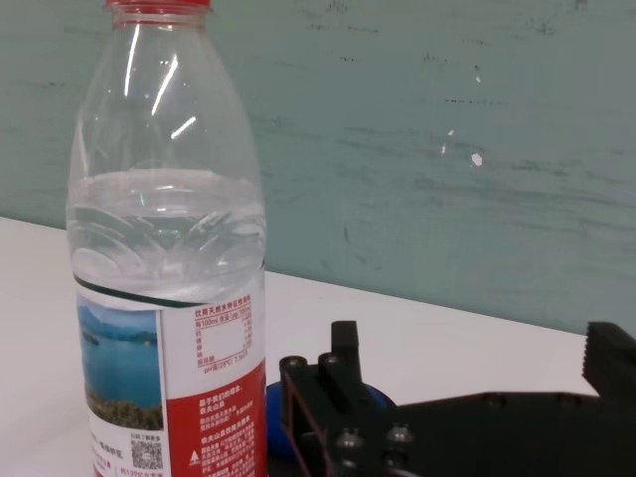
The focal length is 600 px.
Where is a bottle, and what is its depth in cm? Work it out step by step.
Pixel: (168, 297)
Opposite edges: (68, 239), (265, 237)
Size in pixels = √((265 − 68)² + (239 − 237)²) = 197 px
True size ≈ 6.1 cm
Distance from the camera = focal length × true size / size in pixels = 600 × 6.1 / 197 = 18.6 cm
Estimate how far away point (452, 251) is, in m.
0.484
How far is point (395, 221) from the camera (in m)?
0.498
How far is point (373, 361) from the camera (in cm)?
40.6
